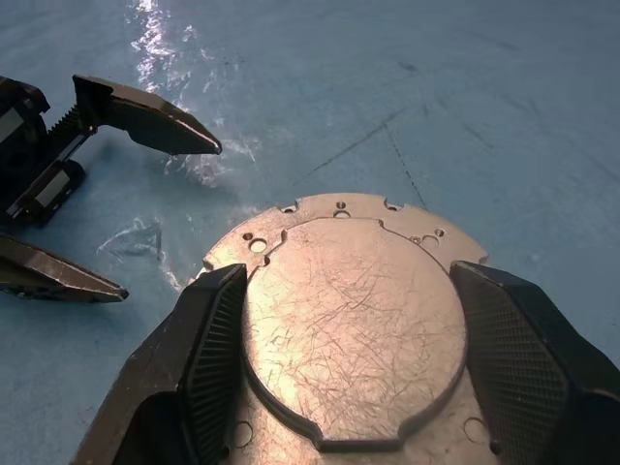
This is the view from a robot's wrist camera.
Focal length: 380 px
How far does pixel (454, 297) lie from the point of view of this shot (inches)? Format: JSON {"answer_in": 3.8}
what is distance between the closed lid seen at (353, 325) and pixel (603, 181)
(in inches) Format: JSON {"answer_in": 6.1}
Work out how far the closed lid seen at (353, 325) is from the camera's viewpoint. (in inches) Format: JSON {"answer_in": 3.6}
How far back from the lens is pixel (495, 291) (inches)? Format: JSON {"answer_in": 3.2}
What distance is pixel (168, 357) from the camera at (inches)? Format: JSON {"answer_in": 2.6}
Where along the depth axis is pixel (15, 252), counting from the camera (inches)? Format: JSON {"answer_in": 4.7}
